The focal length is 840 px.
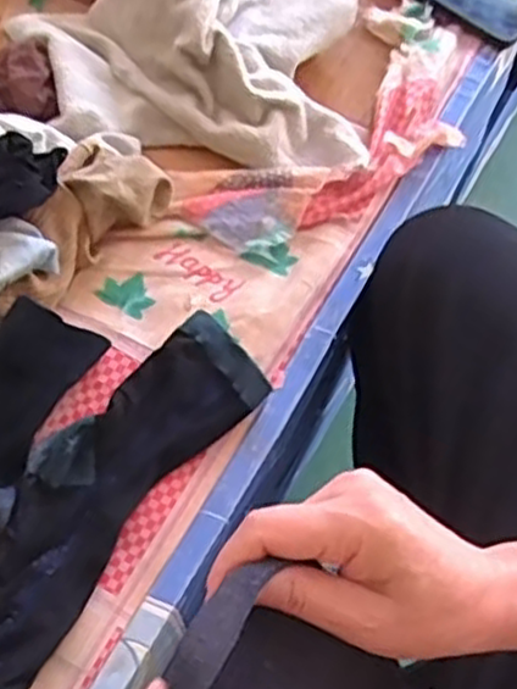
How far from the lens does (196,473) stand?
542 mm

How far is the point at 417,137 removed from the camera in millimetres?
683

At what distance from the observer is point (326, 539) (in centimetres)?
31.1

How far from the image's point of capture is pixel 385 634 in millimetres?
318

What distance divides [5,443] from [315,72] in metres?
0.403

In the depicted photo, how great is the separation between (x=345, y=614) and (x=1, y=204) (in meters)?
0.368

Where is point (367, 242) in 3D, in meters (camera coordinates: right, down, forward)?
(0.078, -0.073, 0.641)

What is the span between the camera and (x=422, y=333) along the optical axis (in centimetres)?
53.8

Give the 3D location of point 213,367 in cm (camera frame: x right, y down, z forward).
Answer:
(-3.0, 1.7, 56.1)

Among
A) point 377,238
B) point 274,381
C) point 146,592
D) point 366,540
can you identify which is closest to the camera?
point 366,540

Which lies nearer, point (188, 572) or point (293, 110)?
point (188, 572)

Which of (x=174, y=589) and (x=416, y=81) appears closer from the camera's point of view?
(x=174, y=589)

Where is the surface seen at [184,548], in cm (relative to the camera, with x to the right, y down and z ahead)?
(-4.7, 12.9, 51.7)

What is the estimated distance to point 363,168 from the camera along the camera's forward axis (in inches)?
25.44

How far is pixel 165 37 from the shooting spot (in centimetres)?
68.2

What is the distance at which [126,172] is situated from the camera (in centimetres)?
59.0

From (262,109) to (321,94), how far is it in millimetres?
78

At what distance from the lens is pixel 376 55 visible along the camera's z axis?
732mm

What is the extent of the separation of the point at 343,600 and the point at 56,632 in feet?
0.759

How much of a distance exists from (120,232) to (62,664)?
310 millimetres

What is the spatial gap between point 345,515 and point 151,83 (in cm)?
44.9

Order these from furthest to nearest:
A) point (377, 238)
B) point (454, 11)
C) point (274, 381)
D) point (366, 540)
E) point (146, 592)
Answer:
1. point (454, 11)
2. point (377, 238)
3. point (274, 381)
4. point (146, 592)
5. point (366, 540)

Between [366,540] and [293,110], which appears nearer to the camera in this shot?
[366,540]
